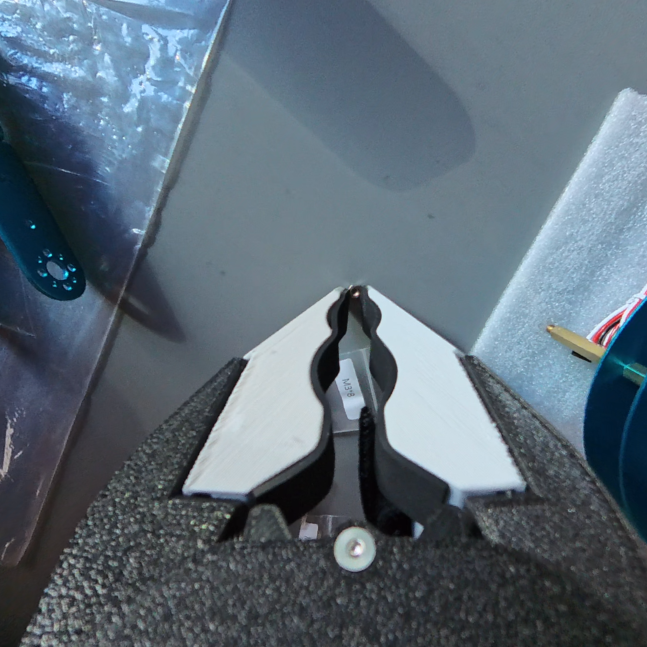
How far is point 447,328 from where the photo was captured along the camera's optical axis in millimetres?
154

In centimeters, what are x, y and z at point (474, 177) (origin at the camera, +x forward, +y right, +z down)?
(13.7, 6.2, -5.9)

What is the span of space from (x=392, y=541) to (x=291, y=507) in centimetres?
2.6

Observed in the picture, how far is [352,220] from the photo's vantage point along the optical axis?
0.482 ft

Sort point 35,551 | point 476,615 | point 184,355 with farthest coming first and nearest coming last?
point 35,551, point 184,355, point 476,615

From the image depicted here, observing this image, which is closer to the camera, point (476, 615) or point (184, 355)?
point (476, 615)

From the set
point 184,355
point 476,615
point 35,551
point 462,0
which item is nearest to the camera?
point 476,615

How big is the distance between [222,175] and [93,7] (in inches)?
2.72

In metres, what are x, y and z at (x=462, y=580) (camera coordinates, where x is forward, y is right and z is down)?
(0.046, 0.019, 0.035)

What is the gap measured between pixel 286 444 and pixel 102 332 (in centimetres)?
13.8

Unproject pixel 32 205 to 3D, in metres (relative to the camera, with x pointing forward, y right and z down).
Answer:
(0.152, -0.113, -0.046)

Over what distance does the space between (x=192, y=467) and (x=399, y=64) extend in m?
0.148

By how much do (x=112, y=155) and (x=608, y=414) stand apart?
0.205 m

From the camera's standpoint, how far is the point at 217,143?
0.145 m

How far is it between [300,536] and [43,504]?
0.454 feet

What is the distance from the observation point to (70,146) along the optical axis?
151mm

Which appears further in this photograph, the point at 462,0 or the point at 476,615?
the point at 462,0

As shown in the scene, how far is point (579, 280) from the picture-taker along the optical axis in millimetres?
138

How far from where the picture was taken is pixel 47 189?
0.157 m

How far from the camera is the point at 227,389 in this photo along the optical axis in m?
0.088

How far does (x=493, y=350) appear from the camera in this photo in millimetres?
151

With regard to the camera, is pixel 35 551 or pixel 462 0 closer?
pixel 462 0

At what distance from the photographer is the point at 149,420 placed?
0.184 meters
